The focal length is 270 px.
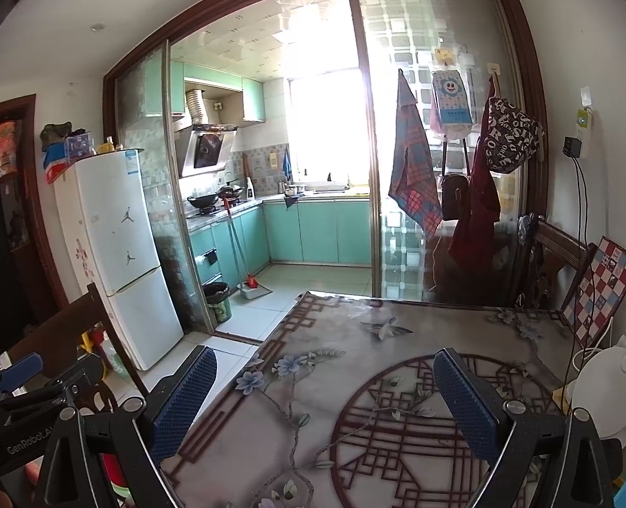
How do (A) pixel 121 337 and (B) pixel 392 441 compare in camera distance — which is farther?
(A) pixel 121 337

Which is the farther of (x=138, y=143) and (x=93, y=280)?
(x=138, y=143)

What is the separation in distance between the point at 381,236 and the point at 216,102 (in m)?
2.791

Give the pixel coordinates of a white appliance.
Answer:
(609, 383)

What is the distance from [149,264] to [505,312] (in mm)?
1934

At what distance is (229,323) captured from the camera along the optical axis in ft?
6.761

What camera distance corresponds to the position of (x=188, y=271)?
1.813 m

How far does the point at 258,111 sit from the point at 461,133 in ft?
9.426

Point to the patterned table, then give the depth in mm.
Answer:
[385,370], 491 mm

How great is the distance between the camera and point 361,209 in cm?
263.3

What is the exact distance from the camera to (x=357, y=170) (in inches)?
118.34

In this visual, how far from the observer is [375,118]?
1047 millimetres

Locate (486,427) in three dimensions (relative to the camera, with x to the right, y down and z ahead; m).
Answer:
(0.057, 0.056, 0.061)

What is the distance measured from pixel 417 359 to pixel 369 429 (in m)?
0.201

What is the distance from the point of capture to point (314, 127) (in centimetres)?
303.2

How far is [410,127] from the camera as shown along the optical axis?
0.948 meters

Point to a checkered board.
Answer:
(600, 291)

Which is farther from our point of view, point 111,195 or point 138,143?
point 138,143

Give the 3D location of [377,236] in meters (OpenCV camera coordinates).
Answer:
(0.297, -0.083, 1.224)

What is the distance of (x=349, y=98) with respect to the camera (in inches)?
109.26
